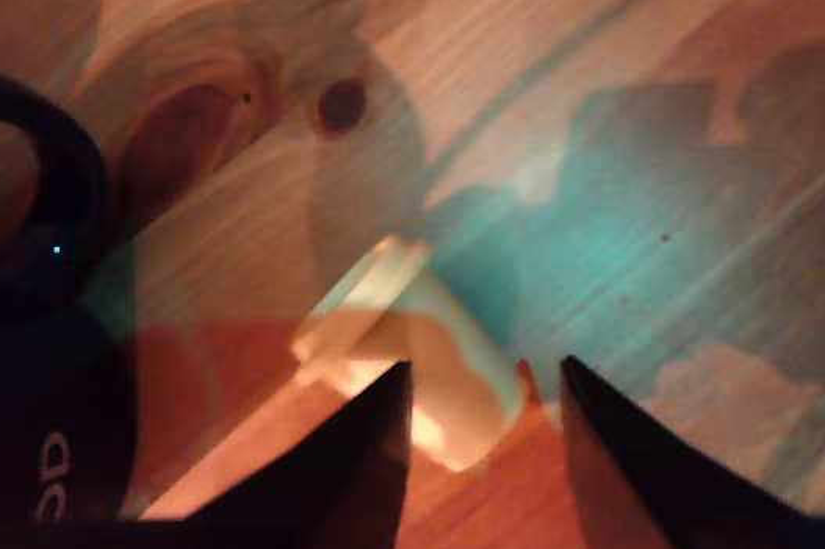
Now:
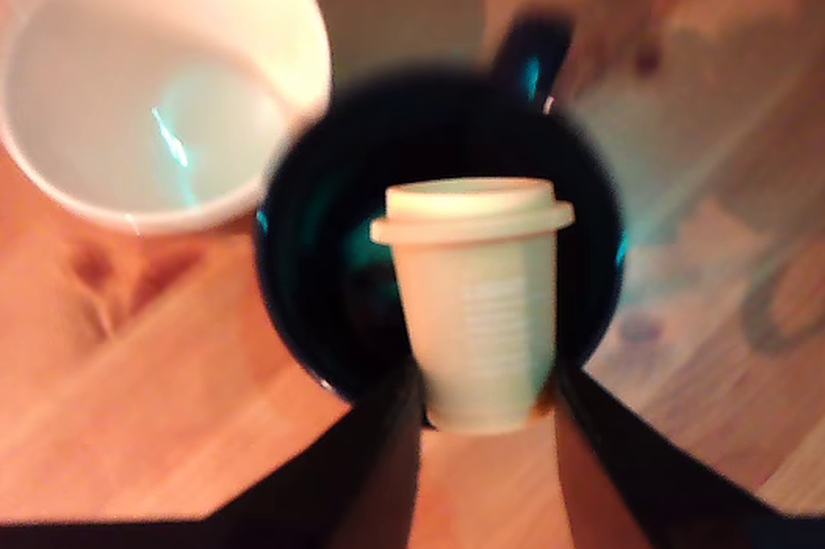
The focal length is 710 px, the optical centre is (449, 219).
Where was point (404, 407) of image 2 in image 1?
on the gripper
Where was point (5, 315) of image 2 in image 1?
out of view
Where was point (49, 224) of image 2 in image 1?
out of view
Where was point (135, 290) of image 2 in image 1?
out of view
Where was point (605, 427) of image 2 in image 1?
on the gripper
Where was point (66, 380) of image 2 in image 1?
out of view
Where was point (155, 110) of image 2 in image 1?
out of view
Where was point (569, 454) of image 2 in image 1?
on the gripper
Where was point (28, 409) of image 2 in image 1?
out of view
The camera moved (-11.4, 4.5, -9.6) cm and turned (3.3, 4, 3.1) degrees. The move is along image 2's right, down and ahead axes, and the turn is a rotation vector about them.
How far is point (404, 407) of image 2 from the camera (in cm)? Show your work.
Match in image 1: it moves with the camera, so can't triangulate
Estimated depth ≈ 11.2 cm
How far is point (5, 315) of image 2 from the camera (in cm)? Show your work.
Match in image 1: out of view, so can't triangulate
Estimated depth ≈ 24.0 cm
